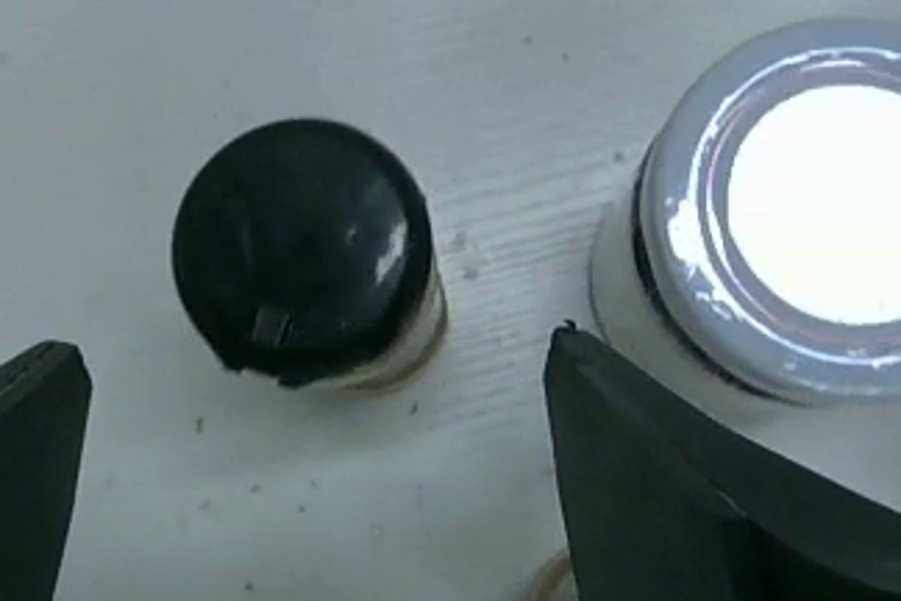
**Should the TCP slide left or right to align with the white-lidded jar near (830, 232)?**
I'm going with right.

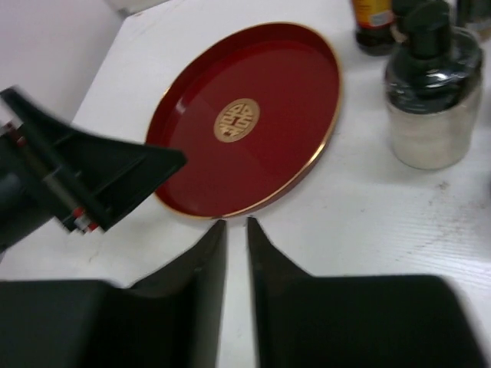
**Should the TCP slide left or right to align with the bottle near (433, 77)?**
I'm going with right.

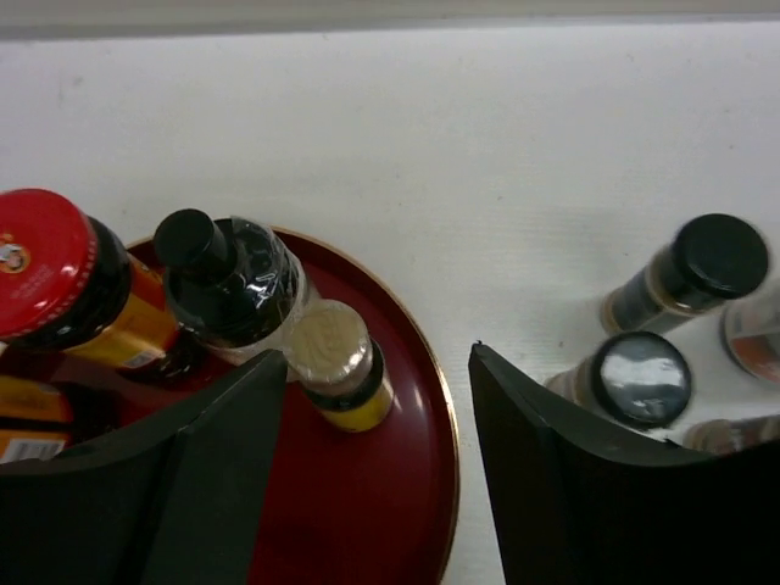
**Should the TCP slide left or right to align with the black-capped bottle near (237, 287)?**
I'm going with left.

